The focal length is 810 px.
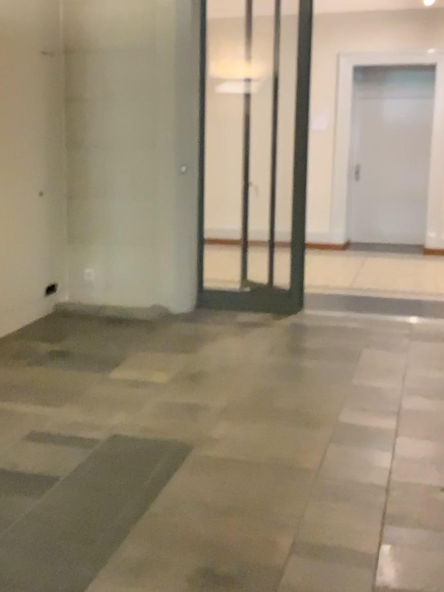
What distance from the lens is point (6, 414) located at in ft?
14.1

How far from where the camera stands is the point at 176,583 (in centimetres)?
279

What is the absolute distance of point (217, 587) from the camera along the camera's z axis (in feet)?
9.10

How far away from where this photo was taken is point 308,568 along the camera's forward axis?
2.92m

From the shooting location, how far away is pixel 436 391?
4864mm

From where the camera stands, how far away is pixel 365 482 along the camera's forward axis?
363 centimetres

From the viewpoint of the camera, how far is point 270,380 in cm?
501

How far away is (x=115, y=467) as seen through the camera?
3713 mm

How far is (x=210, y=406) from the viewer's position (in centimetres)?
452
